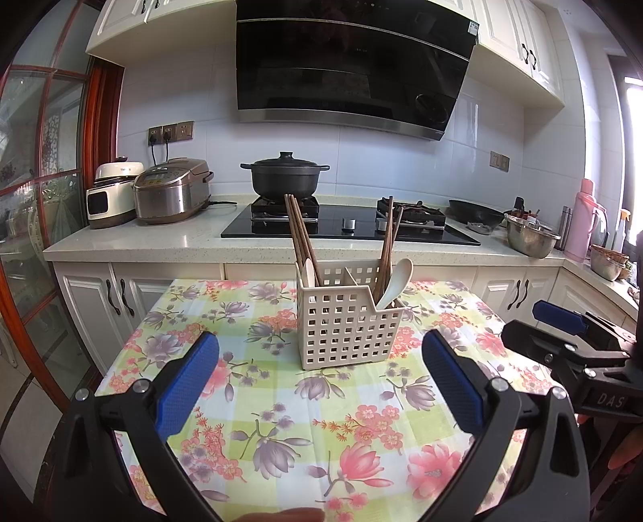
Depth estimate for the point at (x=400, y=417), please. 274 mm
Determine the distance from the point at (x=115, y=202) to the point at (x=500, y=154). 1932 mm
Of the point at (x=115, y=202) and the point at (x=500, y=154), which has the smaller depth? The point at (x=115, y=202)
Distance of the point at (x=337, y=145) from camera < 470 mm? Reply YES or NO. NO
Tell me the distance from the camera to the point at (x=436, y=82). 724 mm
